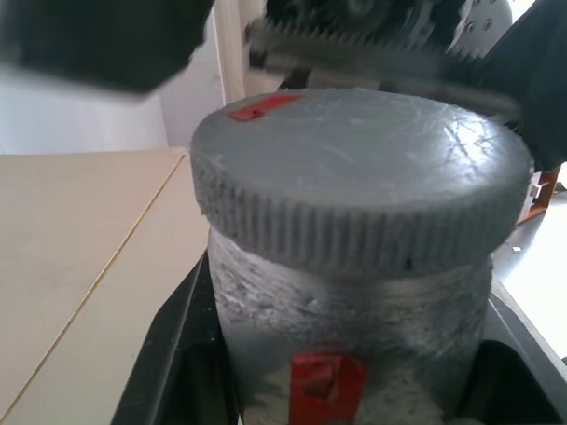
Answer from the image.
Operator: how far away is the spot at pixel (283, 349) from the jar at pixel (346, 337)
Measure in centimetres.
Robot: 1.0 centimeters
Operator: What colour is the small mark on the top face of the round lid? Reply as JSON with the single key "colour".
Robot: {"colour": "red"}
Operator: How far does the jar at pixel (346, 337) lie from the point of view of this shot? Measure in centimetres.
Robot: 5.5 centimeters
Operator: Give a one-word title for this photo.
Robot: Gripped
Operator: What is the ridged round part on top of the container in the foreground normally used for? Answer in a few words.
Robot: Closing the container
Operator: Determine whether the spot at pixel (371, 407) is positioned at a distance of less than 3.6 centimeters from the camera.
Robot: No
